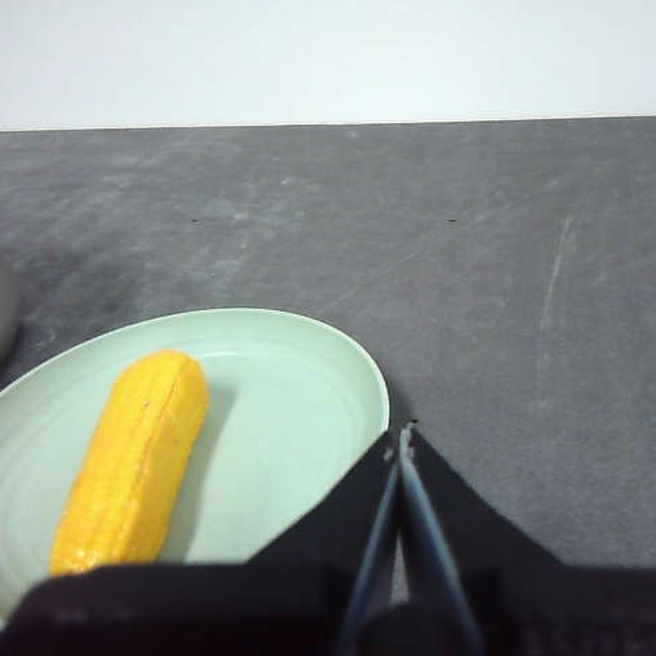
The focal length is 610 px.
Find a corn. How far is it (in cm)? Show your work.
Position in the image: (123, 492)
Endpoints: (87, 454), (179, 484)
Size in the image = sqrt((179 - 87)^2 + (484 - 454)^2) = 97 px
Physical size ≈ 3.9 cm
Depth = focal length * physical size / size in the image = 610 * 3.9 / 97 = 24.5 cm
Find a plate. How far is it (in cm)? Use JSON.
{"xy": [299, 402], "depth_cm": 32.4}
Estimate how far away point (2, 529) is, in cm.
26.5
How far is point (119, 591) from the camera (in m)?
0.054
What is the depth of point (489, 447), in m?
0.298
